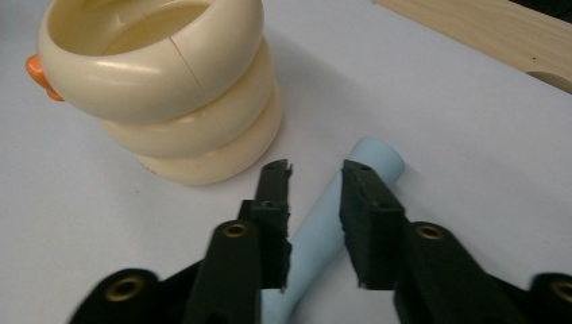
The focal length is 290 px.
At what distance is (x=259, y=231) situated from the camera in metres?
0.07

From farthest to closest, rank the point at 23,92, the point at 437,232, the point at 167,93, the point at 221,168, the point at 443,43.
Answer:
the point at 23,92, the point at 443,43, the point at 221,168, the point at 167,93, the point at 437,232

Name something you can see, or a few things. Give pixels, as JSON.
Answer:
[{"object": "pale blue handle", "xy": [337, 203]}]

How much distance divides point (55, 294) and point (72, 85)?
13.1cm

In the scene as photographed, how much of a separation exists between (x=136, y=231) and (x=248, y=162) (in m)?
0.08

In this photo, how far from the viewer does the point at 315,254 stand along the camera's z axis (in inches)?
5.79

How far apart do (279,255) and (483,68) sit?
0.703ft

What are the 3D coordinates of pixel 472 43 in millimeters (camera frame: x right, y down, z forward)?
(156, -99, 243)

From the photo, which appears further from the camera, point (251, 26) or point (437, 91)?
point (437, 91)

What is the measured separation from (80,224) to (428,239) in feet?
0.68

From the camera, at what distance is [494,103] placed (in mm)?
192

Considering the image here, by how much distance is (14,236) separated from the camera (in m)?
0.19

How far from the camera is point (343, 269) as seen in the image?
15.6 cm

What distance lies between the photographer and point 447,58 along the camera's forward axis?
0.21 metres

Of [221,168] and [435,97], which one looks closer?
[221,168]

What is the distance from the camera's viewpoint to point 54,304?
0.17m

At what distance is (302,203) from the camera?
0.18 metres

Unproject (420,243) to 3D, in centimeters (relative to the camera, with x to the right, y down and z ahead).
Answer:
(2.9, 1.8, 6.3)
